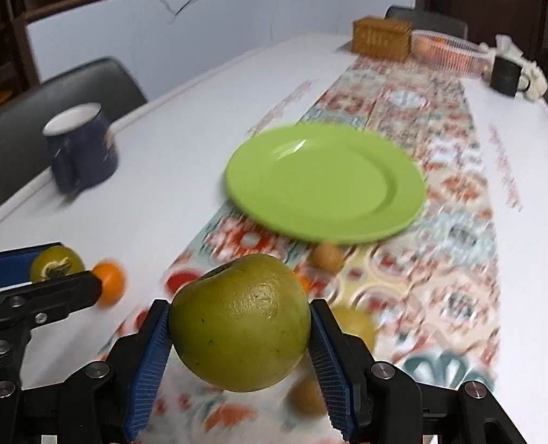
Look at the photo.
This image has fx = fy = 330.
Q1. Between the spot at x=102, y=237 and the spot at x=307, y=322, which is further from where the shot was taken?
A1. the spot at x=102, y=237

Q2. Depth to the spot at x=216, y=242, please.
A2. 301 millimeters

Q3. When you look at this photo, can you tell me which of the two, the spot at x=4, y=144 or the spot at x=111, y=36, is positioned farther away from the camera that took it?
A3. the spot at x=111, y=36

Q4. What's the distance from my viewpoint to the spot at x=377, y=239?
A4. 303 millimeters

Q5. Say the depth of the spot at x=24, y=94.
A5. 412 millimeters

